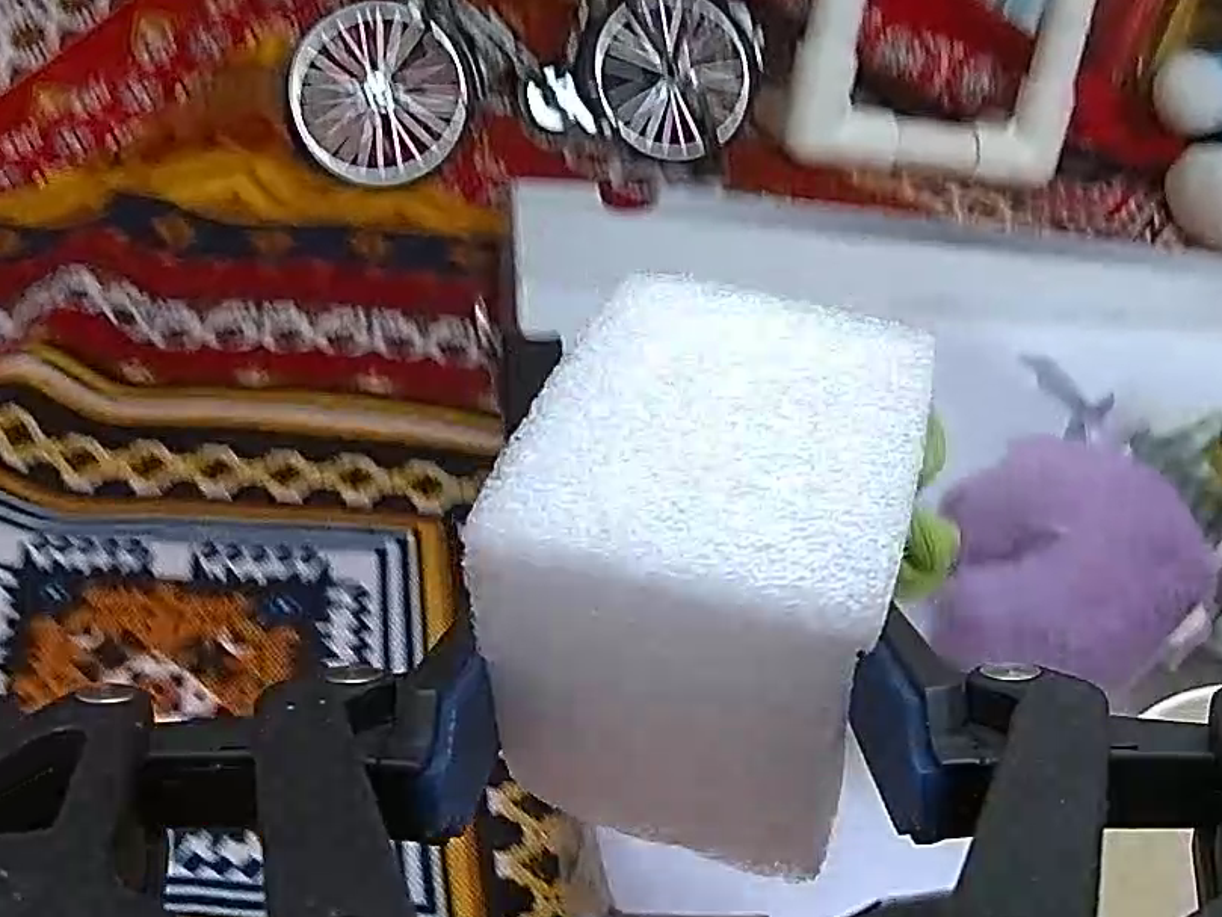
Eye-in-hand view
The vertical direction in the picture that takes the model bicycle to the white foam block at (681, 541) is down.
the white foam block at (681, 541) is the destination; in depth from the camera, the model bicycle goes closer
